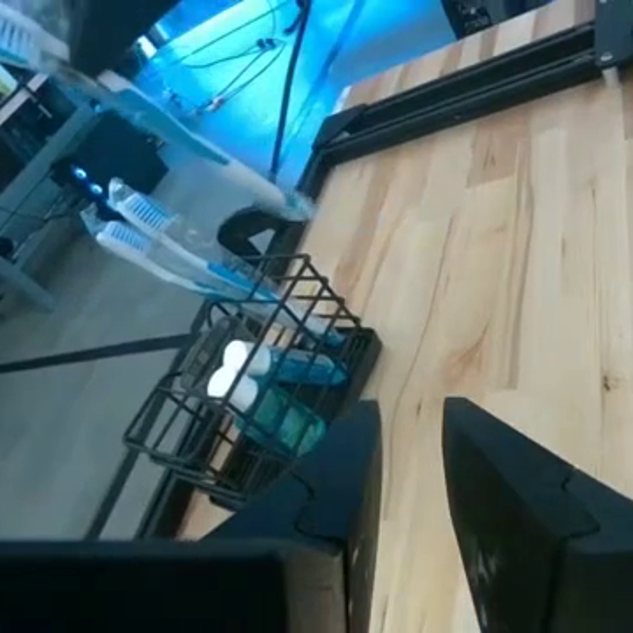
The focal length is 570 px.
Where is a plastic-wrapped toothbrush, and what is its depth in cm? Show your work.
Position in the image: (194, 247)
Edges: (109, 187), (308, 332)
Size in the image = √((308 − 109)² + (332 − 187)²) = 246 px
Physical size ≈ 14.7 cm
Distance = focal length × physical size ÷ size in the image = 570 × 14.7 ÷ 246 = 34.1 cm
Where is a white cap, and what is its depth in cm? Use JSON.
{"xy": [245, 394], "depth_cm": 33.5}
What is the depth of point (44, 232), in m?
3.394
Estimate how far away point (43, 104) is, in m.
3.270
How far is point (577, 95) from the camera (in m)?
0.510
